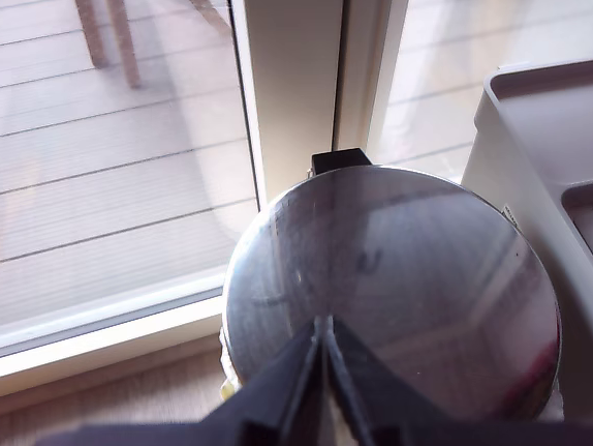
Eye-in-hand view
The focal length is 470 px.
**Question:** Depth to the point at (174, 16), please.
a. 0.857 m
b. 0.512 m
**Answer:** b.

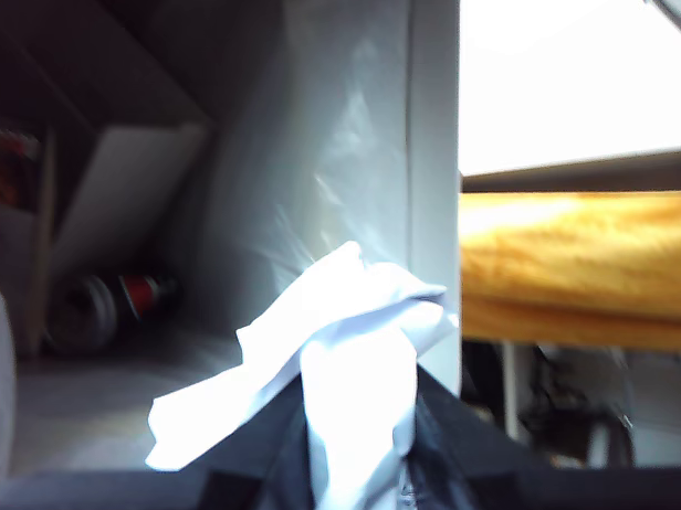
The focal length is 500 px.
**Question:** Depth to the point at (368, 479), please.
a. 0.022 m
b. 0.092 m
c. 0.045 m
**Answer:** b.

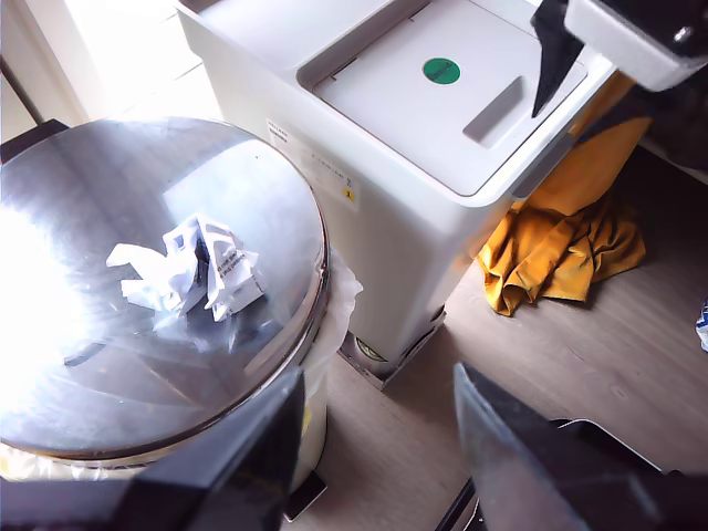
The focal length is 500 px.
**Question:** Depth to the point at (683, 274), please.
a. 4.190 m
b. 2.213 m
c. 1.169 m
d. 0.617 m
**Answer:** c.

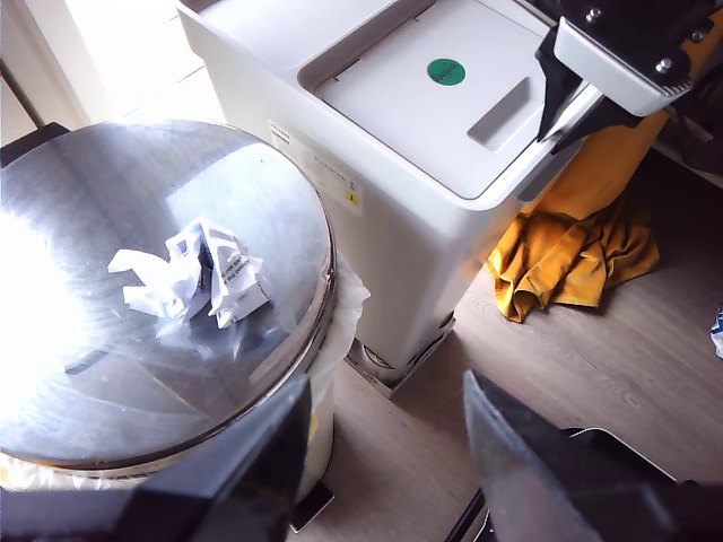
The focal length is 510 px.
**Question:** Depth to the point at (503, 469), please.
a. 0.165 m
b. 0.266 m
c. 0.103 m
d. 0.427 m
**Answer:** c.

